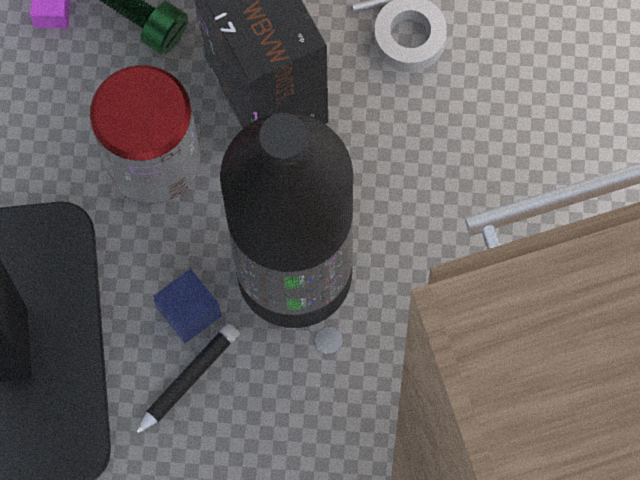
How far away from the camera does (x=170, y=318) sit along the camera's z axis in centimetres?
159.4

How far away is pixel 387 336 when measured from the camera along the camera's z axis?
1624 millimetres

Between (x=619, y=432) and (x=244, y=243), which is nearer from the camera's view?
(x=619, y=432)

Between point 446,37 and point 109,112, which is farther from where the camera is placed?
point 446,37

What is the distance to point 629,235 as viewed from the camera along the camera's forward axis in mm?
1103

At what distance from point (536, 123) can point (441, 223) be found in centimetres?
11.1

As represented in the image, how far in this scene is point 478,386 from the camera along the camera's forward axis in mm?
1081

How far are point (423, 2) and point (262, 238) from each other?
34.7 cm

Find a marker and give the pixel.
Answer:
[189,376]

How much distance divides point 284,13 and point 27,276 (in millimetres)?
292

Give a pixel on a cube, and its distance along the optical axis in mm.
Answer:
(187, 306), 1596 mm

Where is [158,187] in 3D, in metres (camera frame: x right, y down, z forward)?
(-0.121, -0.039, 1.618)

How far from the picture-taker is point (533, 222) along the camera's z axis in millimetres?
1649

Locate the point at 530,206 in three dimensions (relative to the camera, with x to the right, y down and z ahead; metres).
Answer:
(0.115, -0.018, 1.174)

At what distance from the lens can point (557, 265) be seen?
109.9 centimetres

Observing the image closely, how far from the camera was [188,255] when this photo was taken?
1.644 meters

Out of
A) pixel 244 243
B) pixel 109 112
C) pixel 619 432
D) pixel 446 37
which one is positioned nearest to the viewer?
pixel 619 432

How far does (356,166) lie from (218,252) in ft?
0.414

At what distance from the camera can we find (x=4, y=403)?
1.602 meters
